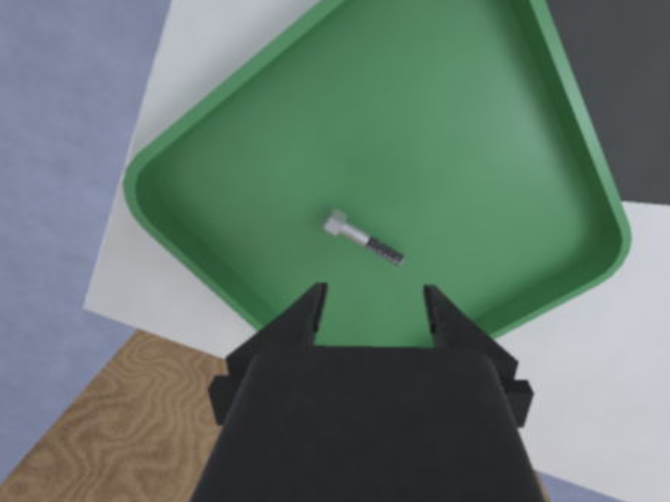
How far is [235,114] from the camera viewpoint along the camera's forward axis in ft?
0.59

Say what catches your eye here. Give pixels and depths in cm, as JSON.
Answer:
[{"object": "tray", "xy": [398, 150], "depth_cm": 17.8}, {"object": "bolt", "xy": [359, 236], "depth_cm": 19.2}]

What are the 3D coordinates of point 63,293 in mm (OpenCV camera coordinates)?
(-701, 110, 1073)

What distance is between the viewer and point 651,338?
0.22 metres

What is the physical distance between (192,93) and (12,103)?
0.92 meters

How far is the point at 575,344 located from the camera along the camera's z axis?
0.755 feet

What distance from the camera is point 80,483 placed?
316 mm

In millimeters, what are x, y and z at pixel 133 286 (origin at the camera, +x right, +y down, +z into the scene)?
(-116, 20, 234)

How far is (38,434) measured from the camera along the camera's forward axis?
1350mm

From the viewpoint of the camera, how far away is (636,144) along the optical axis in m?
0.17

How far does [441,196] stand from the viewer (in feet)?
0.61

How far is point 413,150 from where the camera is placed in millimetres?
177
